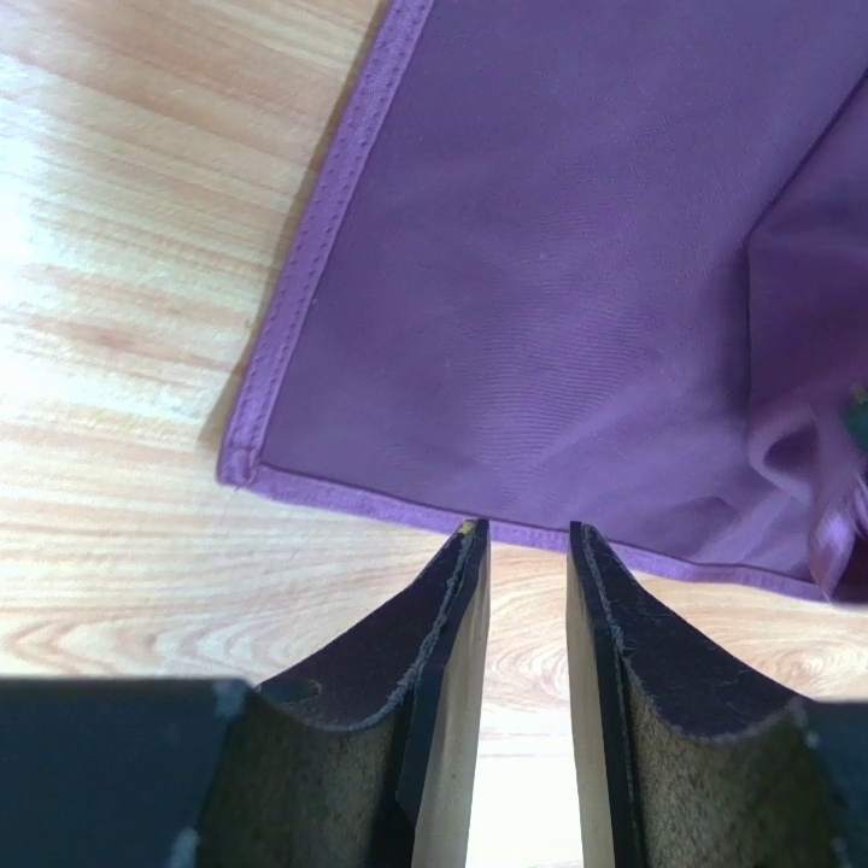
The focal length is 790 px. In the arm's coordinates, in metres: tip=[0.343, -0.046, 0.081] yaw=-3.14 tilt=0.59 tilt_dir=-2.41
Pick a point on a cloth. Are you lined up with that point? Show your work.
Cloth: pixel (690, 215)
Going straight down, the gripper lands at: (408, 395)
Offset right in the picture ~ 0.084 m
Offset up in the picture ~ 0.040 m
Picture right, in the arm's axes = (cos(yaw), sin(yaw)) = (cos(-3.14), sin(-3.14)) = (-1.000, -0.002)
Picture up, in the arm's axes = (-sin(yaw), cos(yaw)) = (0.002, -1.000)
Move = offset right * picture right + offset up * picture up = 0.084 * (-1.000, -0.002) + 0.040 * (0.002, -1.000) = (-0.084, -0.040) m
New position = tip + move = (0.343, -0.046) + (-0.084, -0.040) = (0.259, -0.086) m
Distance to move = sqrt((-0.084)**2 + (-0.040)**2) = 0.093 m
Lined up (within 0.02 m)? 0.093 >= 0.02, so no
